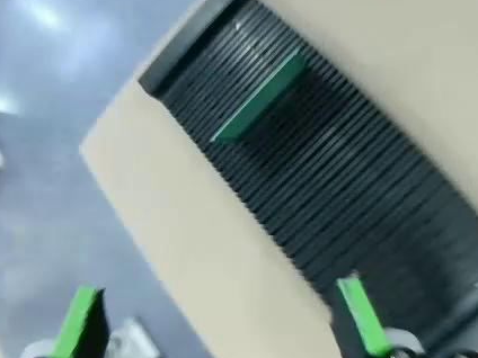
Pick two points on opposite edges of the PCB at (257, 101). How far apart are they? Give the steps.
Physical span: about 12.7 cm
Edges: (219, 141), (302, 56)
Apparent span = sqrt((302 - 219)^2 + (141 - 56)^2) = 119 px
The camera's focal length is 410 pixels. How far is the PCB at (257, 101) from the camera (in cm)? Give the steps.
Depth = focal length * physical span / apparent span = 410 * 12.7 / 119 = 43.8 cm
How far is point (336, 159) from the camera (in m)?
0.400
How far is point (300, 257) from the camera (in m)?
0.412
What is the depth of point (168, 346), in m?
1.587
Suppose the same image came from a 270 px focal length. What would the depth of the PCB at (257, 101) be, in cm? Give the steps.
Depth = focal length * physical span / apparent span = 270 * 12.7 / 119 = 28.8 cm
